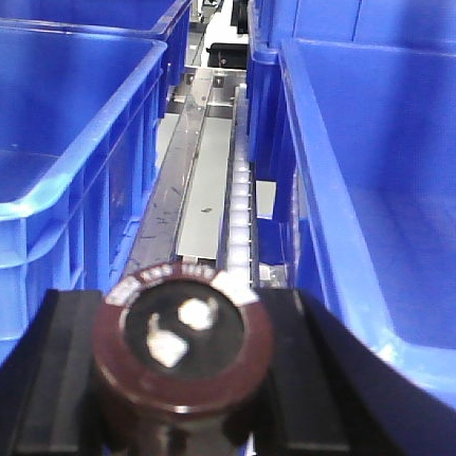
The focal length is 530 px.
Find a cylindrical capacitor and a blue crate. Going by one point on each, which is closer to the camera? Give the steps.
Cylindrical capacitor: pixel (183, 344), depth ≈ 8.4 cm
Blue crate: pixel (19, 128), depth ≈ 65.8 cm
Depths: 8.4 < 65.8
Answer: cylindrical capacitor
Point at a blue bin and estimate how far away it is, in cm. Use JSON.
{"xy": [402, 132], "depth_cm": 58.0}
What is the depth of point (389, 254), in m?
0.506
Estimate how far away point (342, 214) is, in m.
0.246
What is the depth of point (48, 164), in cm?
64.6
